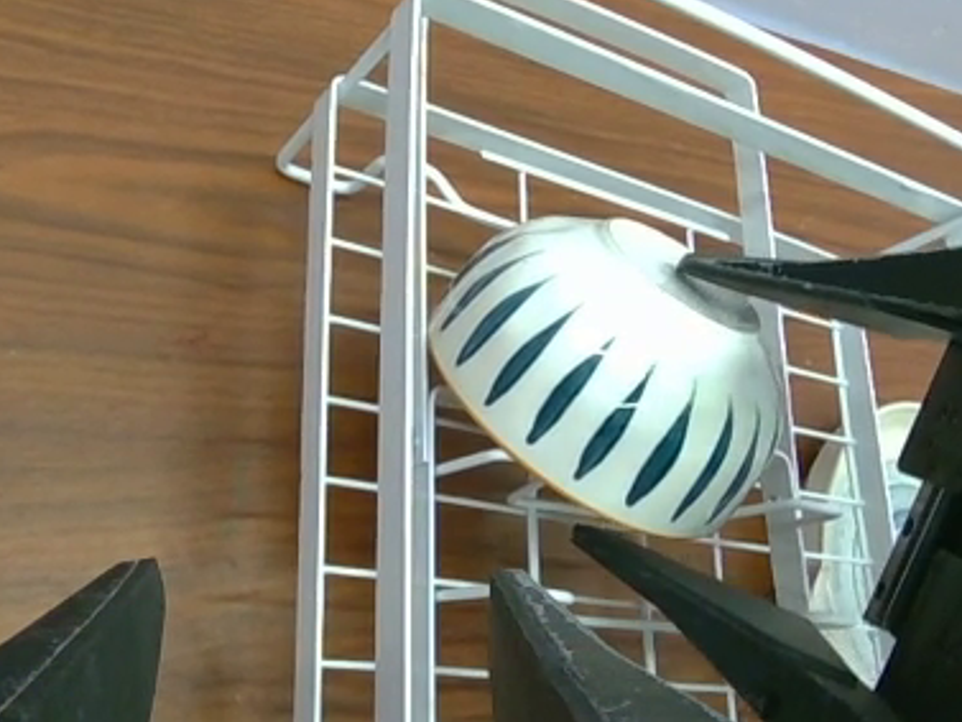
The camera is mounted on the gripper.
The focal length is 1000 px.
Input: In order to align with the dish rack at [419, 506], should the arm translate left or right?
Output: right
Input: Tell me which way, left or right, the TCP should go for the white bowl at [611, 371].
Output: right
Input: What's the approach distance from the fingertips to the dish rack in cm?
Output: 6.4
